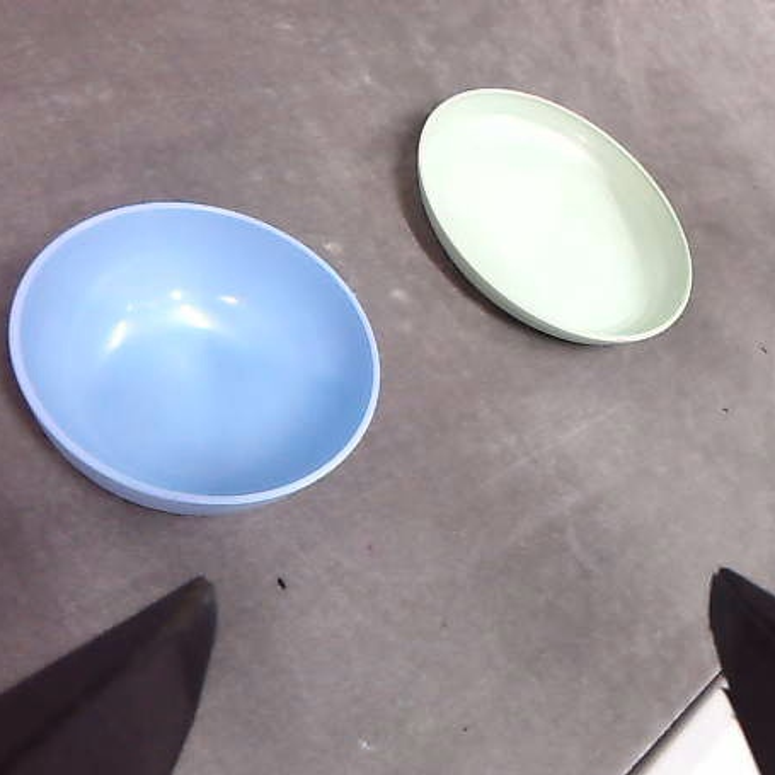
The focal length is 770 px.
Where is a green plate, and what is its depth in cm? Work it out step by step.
Location: (545, 212)
Edge pixels: (439, 106), (663, 330)
Span in pixels = sqrt((663 - 439)^2 + (330 - 106)^2) = 317 px
Real span: about 19.9 cm
Depth = focal length * real span / span in pixels = 770 * 19.9 / 317 = 48.3 cm
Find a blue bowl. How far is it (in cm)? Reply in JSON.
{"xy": [193, 356], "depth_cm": 34.5}
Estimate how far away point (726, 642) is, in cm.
11.4
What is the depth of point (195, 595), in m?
0.114
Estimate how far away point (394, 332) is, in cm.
41.6
